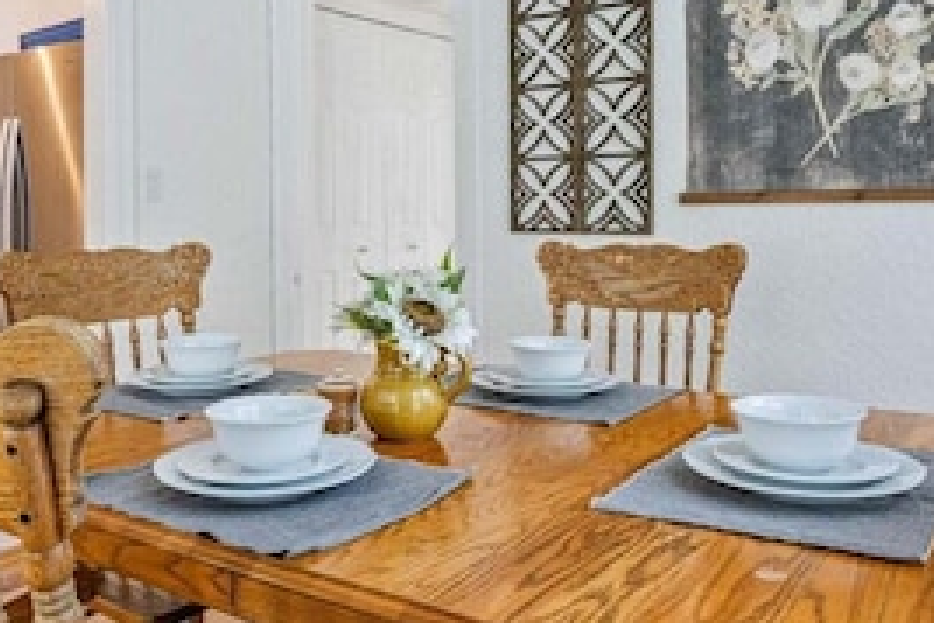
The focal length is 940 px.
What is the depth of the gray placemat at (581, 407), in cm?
163.8
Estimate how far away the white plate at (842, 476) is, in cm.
113.7
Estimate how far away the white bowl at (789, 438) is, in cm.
109.4
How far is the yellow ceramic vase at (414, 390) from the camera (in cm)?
138.3
